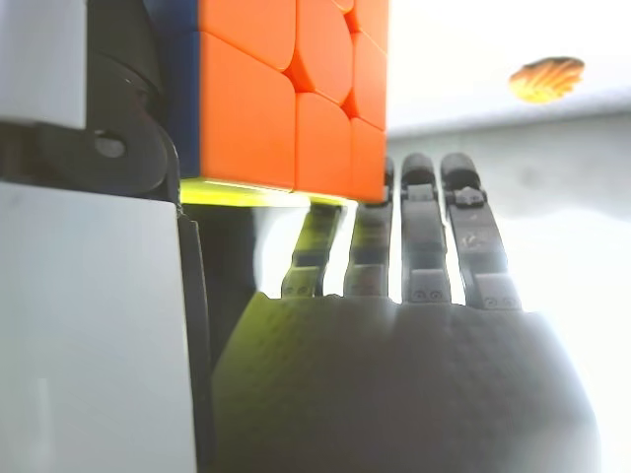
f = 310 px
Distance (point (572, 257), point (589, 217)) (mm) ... 38
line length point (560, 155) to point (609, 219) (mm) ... 69
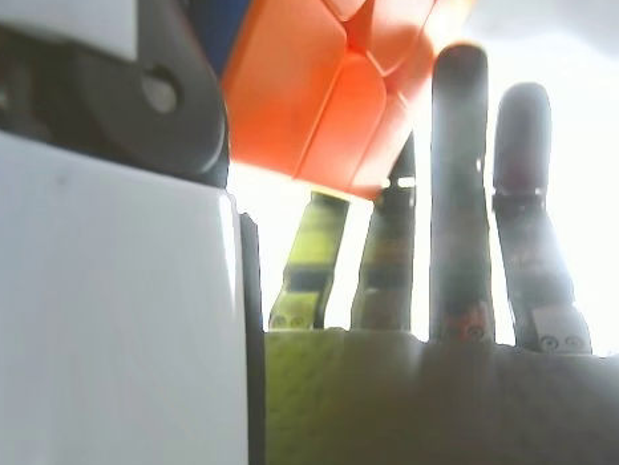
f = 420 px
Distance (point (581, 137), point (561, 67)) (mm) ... 52
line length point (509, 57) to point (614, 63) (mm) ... 69
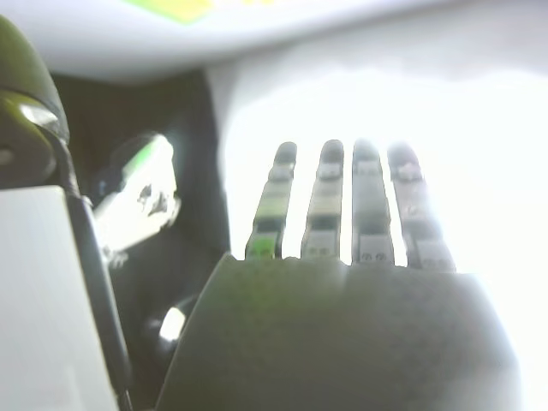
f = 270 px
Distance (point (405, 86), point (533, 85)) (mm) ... 124
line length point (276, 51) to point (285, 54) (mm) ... 16
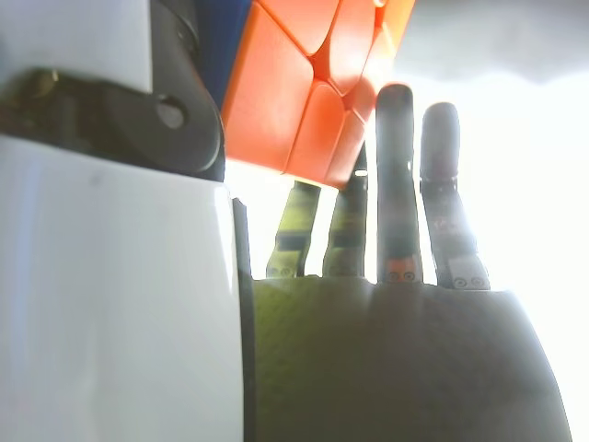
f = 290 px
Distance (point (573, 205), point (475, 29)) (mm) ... 200
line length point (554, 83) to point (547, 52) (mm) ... 30
